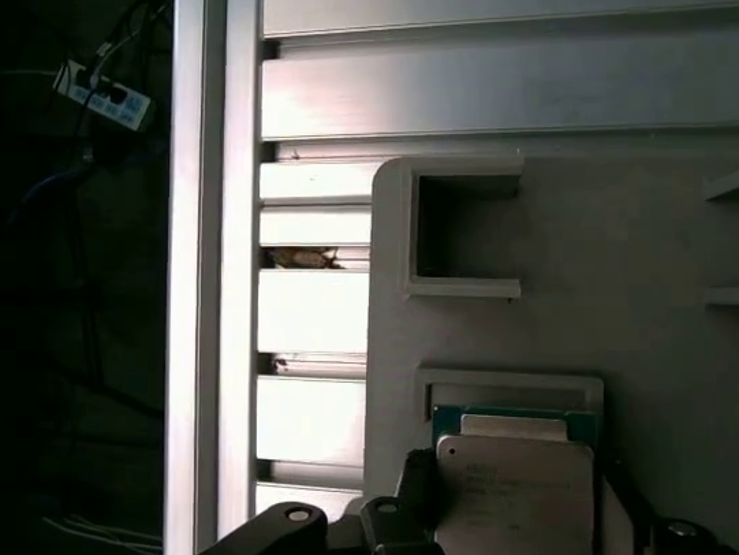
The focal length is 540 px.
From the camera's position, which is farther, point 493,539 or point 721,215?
point 721,215

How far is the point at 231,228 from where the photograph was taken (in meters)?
0.205

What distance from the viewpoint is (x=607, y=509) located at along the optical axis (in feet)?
0.408

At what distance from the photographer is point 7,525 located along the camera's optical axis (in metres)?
1.187

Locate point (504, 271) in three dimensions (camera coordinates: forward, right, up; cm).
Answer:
(17.6, 4.4, 0.2)

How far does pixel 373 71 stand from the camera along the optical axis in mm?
195

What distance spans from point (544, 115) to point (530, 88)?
1.1cm

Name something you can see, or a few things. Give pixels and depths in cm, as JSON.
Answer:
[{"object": "cpu", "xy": [517, 501], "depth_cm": 13.1}, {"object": "grey holder block", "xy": [653, 249], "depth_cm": 16.5}]

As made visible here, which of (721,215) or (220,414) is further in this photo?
(220,414)

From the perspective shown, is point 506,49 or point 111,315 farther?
point 111,315

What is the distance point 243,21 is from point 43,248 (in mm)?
1169

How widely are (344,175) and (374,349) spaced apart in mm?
63

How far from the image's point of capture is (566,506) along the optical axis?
128mm

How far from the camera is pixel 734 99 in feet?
0.531

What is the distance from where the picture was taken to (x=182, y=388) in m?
0.207

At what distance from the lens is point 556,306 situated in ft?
0.563

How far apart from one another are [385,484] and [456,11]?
163 millimetres

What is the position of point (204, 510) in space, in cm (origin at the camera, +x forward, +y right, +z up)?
(20.8, -6.4, -9.0)
